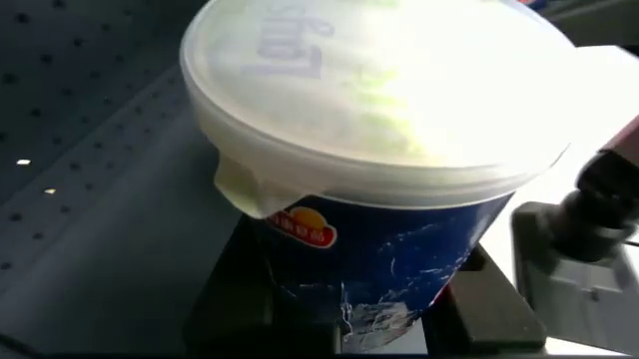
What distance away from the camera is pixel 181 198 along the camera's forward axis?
279mm

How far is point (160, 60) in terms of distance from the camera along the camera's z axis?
0.31 metres

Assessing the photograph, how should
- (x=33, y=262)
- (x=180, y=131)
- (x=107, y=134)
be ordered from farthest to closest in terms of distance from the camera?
1. (x=180, y=131)
2. (x=107, y=134)
3. (x=33, y=262)

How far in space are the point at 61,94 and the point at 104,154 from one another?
0.06 m

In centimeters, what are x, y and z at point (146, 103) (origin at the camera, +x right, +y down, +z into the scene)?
(-16.4, -7.9, 31.1)

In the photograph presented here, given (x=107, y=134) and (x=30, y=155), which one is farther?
(x=107, y=134)

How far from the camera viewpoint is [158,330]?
21.3 cm

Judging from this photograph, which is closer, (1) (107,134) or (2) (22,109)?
(2) (22,109)

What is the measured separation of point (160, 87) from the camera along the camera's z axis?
323 mm

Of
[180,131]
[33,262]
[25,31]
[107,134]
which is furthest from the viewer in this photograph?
[180,131]

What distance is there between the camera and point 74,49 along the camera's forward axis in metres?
0.23

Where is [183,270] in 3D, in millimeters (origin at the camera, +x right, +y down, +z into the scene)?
(-99, 62, 239)

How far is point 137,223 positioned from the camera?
0.26 m

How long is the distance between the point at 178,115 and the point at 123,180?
3.89 inches

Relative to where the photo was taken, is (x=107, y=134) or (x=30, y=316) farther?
(x=107, y=134)

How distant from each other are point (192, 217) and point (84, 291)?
0.281 feet

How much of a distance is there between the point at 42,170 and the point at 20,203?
1.02 inches

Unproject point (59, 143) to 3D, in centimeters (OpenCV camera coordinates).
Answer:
(-18.8, -3.1, 23.7)

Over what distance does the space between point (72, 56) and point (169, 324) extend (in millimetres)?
198

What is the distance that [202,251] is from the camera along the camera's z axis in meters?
0.25

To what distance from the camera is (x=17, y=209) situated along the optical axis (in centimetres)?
21.8

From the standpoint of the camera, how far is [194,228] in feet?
0.86

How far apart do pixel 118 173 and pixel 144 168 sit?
2.1 cm
